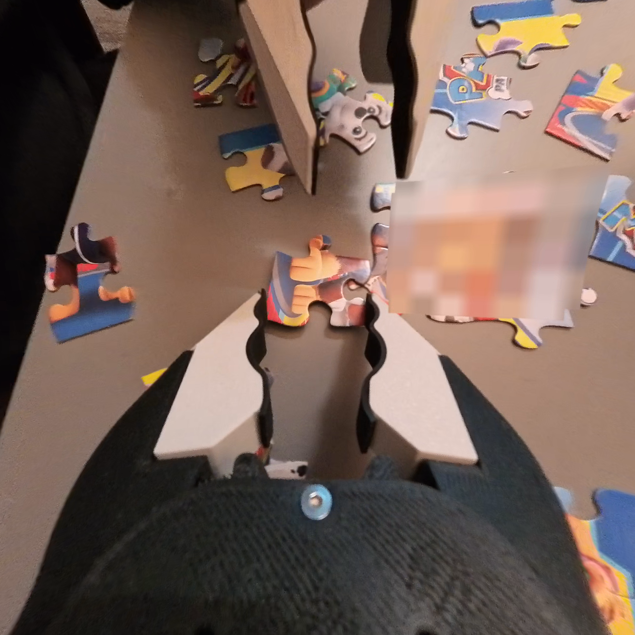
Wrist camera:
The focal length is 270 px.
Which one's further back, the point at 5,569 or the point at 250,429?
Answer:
the point at 5,569
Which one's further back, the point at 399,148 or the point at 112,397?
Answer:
the point at 112,397
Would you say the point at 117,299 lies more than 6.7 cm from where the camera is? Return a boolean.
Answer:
true
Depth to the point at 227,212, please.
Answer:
17.2 cm
